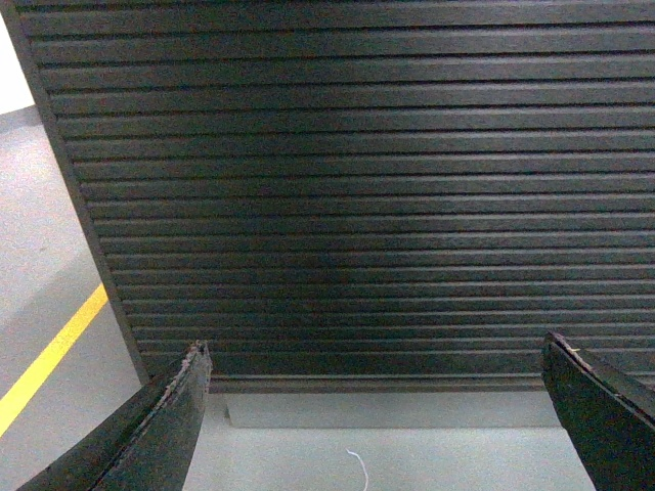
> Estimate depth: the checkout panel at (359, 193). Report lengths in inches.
Depth: 16.7 in.
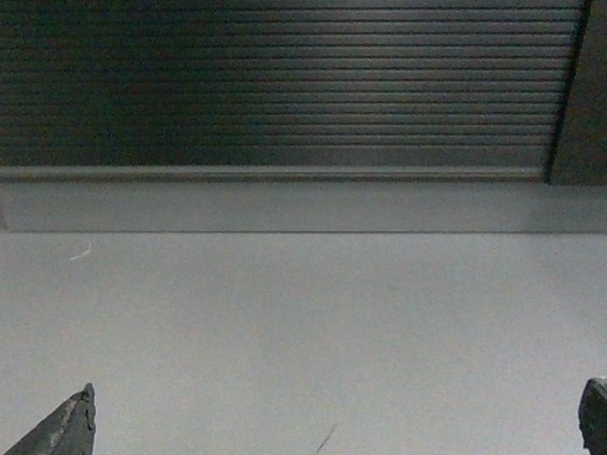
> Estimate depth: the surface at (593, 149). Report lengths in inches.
Depth: 48.3 in.
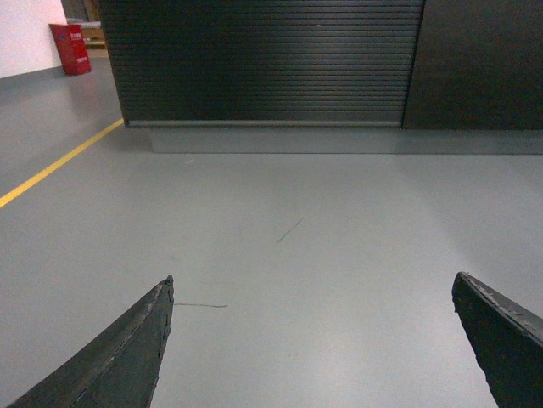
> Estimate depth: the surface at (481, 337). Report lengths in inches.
Depth: 3.3 in.
